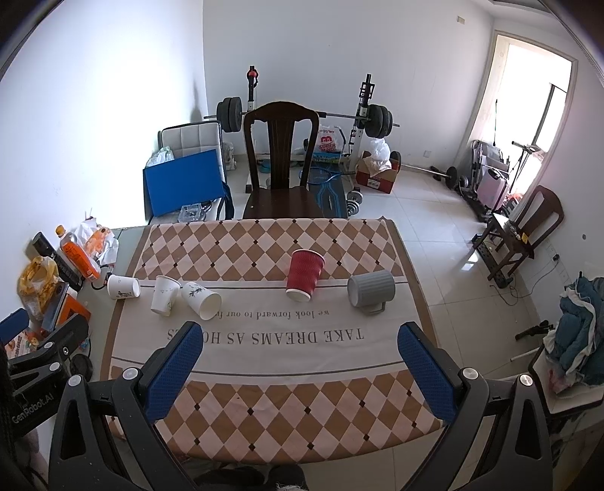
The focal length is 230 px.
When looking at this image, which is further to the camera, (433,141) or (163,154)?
(433,141)

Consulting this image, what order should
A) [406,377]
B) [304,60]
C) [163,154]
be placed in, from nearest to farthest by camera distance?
[406,377] < [163,154] < [304,60]

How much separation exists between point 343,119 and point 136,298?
2320 millimetres

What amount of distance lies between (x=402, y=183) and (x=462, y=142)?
3.711ft

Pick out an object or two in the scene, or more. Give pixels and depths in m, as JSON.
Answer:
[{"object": "white cups", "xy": [124, 287], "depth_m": 0.500}, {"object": "red cup", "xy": [304, 275], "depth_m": 0.552}, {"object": "grey mug", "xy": [371, 291], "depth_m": 0.530}]

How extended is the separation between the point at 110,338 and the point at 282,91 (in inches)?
89.91

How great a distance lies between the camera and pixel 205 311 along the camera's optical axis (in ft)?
1.66

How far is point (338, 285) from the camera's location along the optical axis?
61.9cm

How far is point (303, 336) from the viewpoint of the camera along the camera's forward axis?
52.5 centimetres

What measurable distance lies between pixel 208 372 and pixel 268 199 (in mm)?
1093

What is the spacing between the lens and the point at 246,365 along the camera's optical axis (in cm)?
47.2

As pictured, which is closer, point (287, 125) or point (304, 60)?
point (287, 125)

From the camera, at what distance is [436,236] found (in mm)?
1827

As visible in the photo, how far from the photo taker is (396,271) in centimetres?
65.9

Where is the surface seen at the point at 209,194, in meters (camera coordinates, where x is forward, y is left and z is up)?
(1.223, 0.518, 0.355)

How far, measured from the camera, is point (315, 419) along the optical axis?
40.4 centimetres

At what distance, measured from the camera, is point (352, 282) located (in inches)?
21.86

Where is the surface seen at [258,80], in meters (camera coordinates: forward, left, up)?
(1.701, 0.397, 1.657)
